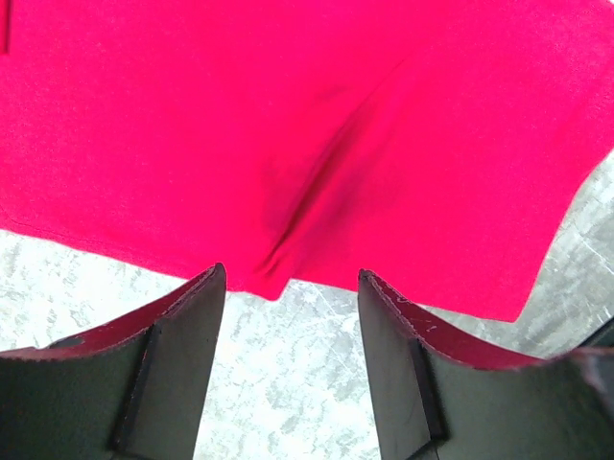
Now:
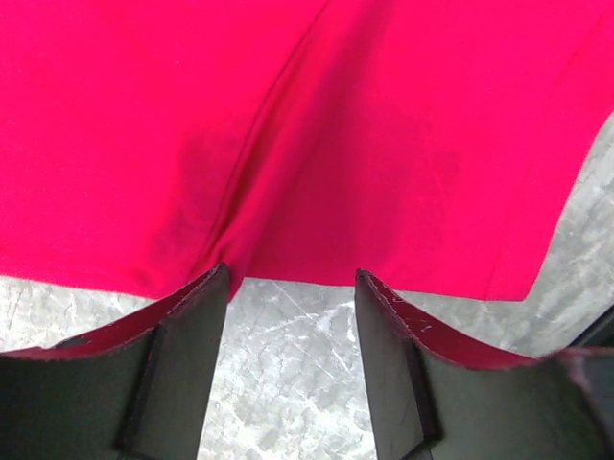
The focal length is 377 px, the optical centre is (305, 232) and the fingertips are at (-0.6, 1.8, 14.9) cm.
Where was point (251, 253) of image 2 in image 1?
[301, 260]
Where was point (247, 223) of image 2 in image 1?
[301, 236]
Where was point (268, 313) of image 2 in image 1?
[305, 311]
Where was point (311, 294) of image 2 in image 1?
[342, 298]
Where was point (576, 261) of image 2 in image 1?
[559, 293]
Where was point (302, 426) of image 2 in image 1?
[320, 416]
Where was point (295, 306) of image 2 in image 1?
[327, 307]
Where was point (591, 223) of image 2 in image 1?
[572, 263]
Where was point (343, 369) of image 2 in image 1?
[360, 366]
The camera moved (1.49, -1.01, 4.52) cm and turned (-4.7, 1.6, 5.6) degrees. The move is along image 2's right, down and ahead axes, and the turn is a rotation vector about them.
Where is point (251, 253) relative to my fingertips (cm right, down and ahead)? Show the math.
Match in image 1: (301, 260)
Lens distortion: small
Without the rotation = (301, 260) rotated by (4.7, -1.6, -5.6) degrees = (292, 230)
Parallax in x = 292 - 251 = 41 px
Pixels from centre = 292 - 305 = -13 px
Depth = (focal length · move right - pixels from centre · move ahead) / parallax = (377 · 1.49 - (-13) · 4.52) / 41 = (561.73 - (-58.76)) / 41 = 620.49 / 41 = 15.1 cm
Right of the camera = (x - centre x) · depth / focal length = (251 - 305) · 15.1 / 377 = -2.2 cm
Down from the camera = (y - centre y) · depth / focal length = (253 - 232) · 15.1 / 377 = 0.8 cm
From the fingertips = (right, down, depth) - fingertips = (-2.2, 0.8, 15.1) - (-0.6, 1.8, 14.9) = (-1.6, -1.0, 0.2) cm
Between the fingers? maybe
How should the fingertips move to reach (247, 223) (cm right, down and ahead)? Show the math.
Match in image 1: (301, 236)
Lens distortion: small
Without the rotation = (301, 236) rotated by (4.7, -1.6, -5.6) degrees = (289, 206)
Parallax in x = 289 - 247 = 42 px
Pixels from centre = 289 - 305 = -16 px
Depth = (focal length · move right - pixels from centre · move ahead) / parallax = (377 · 1.49 - (-16) · 4.52) / 42 = (561.73 - (-72.32)) / 42 = 634.05 / 42 = 15.1 cm
Right of the camera = (x - centre x) · depth / focal length = (247 - 305) · 15.1 / 377 = -2.3 cm
Down from the camera = (y - centre y) · depth / focal length = (223 - 232) · 15.1 / 377 = -0.4 cm
From the fingertips = (right, down, depth) - fingertips = (-2.3, -0.4, 15.1) - (-0.6, 1.8, 14.9) = (-1.7, -2.2, 0.2) cm
Between the fingers? no
